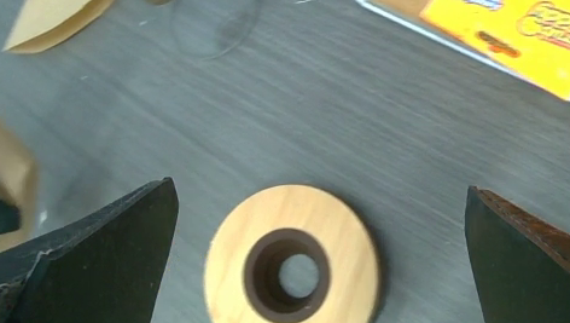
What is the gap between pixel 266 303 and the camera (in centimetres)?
34.7

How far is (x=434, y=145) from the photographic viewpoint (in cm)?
34.9

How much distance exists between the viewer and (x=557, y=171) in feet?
1.03

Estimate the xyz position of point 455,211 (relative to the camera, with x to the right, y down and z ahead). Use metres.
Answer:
(0.112, 0.032, 0.334)

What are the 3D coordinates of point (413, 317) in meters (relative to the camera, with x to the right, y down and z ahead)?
(0.082, 0.099, 0.331)

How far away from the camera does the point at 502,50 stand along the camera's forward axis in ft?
0.95

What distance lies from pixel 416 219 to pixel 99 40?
329mm

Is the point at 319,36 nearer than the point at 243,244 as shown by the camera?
No

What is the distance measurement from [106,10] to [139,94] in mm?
100

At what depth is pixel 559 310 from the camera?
0.09 m

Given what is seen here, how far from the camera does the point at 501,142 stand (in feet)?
1.09

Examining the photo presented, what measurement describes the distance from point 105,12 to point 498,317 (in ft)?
1.52

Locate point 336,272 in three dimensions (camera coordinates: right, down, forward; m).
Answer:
(0.033, 0.070, 0.331)

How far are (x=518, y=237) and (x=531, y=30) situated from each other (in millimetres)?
222

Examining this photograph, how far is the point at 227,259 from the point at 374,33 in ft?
0.64

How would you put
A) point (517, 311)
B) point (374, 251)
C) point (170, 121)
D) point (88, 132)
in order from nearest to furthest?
point (517, 311)
point (374, 251)
point (170, 121)
point (88, 132)

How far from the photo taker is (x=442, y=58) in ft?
1.18

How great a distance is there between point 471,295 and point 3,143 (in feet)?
1.09

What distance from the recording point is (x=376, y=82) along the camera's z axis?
0.38 meters

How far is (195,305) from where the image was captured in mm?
393

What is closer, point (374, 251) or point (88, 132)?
point (374, 251)

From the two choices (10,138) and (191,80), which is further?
(191,80)

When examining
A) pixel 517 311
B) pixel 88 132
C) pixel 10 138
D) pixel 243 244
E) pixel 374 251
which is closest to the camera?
pixel 517 311
